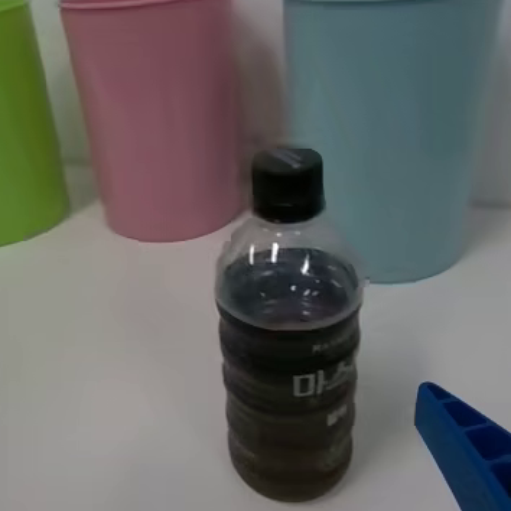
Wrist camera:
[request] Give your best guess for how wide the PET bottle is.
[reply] I'd estimate 2.5 in.
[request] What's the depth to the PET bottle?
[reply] Close to 9.4 in.
